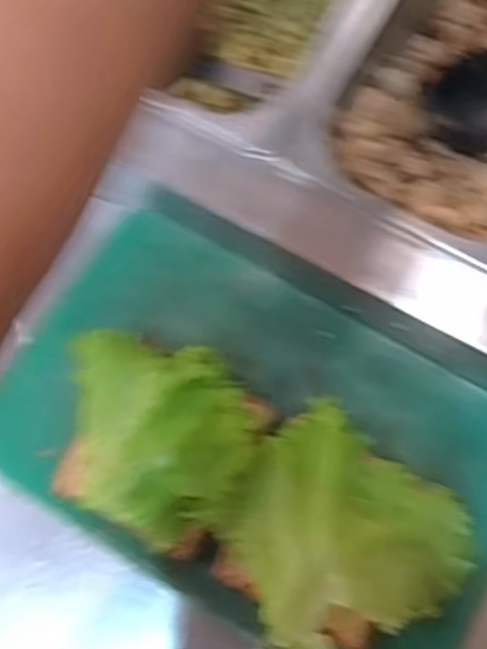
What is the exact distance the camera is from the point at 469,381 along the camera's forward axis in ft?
1.59

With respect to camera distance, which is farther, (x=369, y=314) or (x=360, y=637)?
(x=369, y=314)

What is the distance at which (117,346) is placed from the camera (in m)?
0.49

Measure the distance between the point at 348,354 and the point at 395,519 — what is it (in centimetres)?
10.8

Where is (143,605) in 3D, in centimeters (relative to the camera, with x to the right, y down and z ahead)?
(-6.2, 17.9, 51.7)

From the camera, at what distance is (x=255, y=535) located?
0.45m

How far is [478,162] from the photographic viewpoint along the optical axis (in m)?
0.50

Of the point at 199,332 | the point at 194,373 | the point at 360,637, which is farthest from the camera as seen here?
the point at 199,332

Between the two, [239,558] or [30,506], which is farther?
[30,506]

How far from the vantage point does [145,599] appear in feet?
1.70

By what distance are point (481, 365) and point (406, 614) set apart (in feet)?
0.52

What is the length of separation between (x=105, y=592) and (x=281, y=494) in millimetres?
147

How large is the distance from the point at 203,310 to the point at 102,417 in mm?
96

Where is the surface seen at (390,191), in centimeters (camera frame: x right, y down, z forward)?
(8.8, -8.0, 45.1)

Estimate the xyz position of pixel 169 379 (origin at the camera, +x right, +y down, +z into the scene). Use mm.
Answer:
(-42, 32, 473)

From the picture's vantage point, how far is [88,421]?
0.49 m

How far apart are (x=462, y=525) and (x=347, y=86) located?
0.899 ft

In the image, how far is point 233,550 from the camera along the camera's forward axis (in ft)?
1.47

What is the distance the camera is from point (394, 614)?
43.0 cm

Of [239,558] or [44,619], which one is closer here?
[239,558]

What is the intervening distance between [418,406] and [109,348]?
0.20 meters

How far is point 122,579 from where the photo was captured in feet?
1.70

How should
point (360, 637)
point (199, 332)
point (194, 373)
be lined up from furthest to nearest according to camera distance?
point (199, 332)
point (194, 373)
point (360, 637)
